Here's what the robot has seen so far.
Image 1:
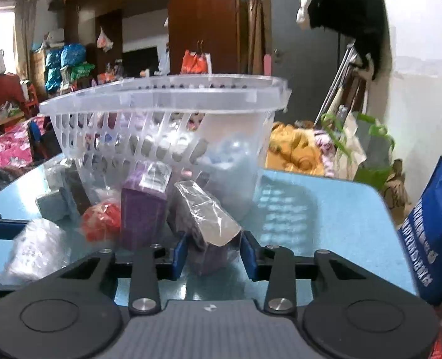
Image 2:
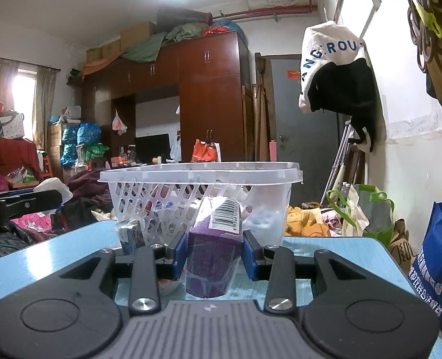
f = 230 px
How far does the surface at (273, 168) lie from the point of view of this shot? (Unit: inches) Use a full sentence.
The surface at (273, 168) has a depth from the camera of 15.5 in.
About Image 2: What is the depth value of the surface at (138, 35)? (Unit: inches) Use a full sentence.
The depth of the surface at (138, 35) is 108.8 in.
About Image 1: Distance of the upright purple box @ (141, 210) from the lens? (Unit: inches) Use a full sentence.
Along the camera's viewing axis, the upright purple box @ (141, 210) is 6.6 in out.
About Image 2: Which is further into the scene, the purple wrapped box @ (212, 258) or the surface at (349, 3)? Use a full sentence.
Between the purple wrapped box @ (212, 258) and the surface at (349, 3), the object deeper in the scene is the surface at (349, 3).
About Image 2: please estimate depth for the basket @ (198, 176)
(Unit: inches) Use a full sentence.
The basket @ (198, 176) sits 9.7 in from the camera.
